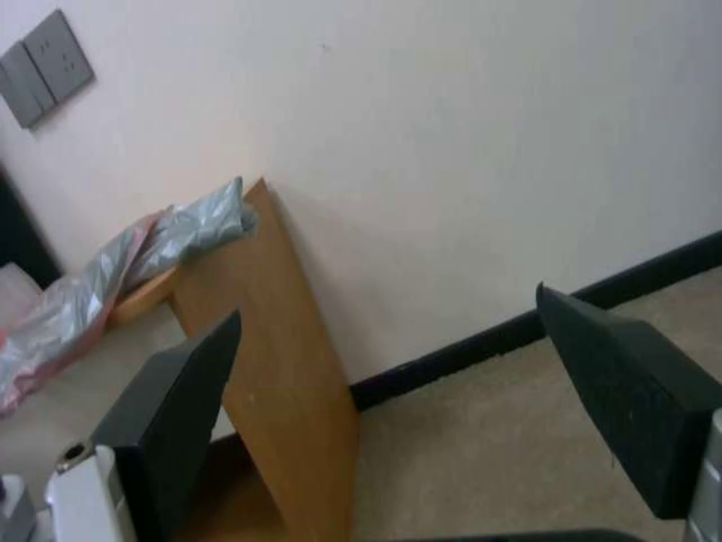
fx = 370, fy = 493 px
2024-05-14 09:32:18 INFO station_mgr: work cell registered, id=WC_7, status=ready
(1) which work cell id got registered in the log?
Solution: WC_7
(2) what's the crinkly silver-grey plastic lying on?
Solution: the top of the wooden furniture
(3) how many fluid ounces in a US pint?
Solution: 16 fl oz
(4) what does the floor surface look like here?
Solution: It's a beige-tan floor with a faint mottled, speckled look.
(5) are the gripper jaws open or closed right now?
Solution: They're open, with a wide gap between them.
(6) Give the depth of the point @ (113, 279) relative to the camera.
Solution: roughly 389 mm
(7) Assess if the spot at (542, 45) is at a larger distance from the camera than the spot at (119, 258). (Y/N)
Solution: Y
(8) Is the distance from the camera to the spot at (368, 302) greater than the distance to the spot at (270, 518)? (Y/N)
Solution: Y
